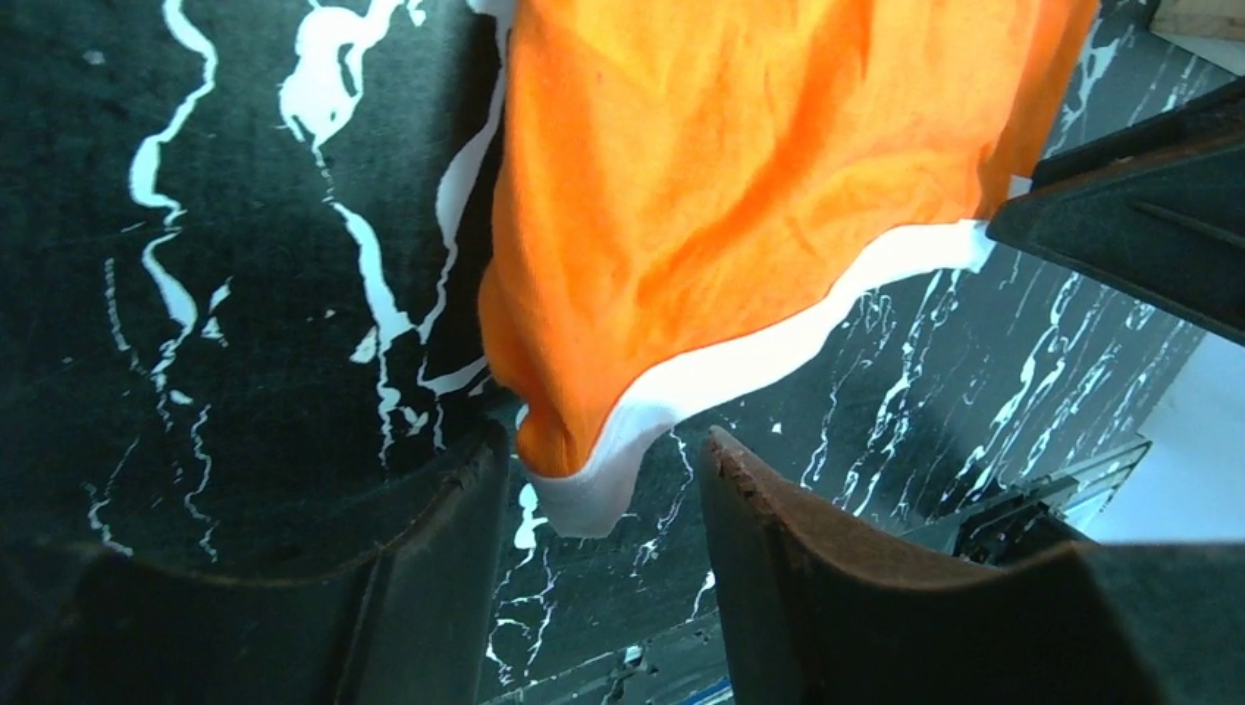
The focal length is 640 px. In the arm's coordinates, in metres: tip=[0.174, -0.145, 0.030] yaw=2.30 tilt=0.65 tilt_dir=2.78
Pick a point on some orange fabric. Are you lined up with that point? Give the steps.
Orange fabric: pixel (740, 131)
Going straight down, the gripper lands at: (600, 434)
Gap right in the picture ≈ 0.040 m
Gap up in the picture ≈ 0.062 m
Picture right, in the arm's axes = (cos(yaw), sin(yaw)) = (cos(2.30), sin(2.30)) = (-0.666, 0.746)
Picture up, in the arm's axes = (-sin(yaw), cos(yaw)) = (-0.746, -0.666)
Move = gap right × picture right + gap up × picture up = 0.040 × (-0.666, 0.746) + 0.062 × (-0.746, -0.666) = (-0.073, -0.011) m
Target = tip + move = (0.174, -0.145) + (-0.073, -0.011) = (0.101, -0.156) m
Distance to move = √((-0.073)² + (-0.011)²) = 0.074 m
Lined up (within 0.02 m)? 0.074 ≥ 0.02, so no
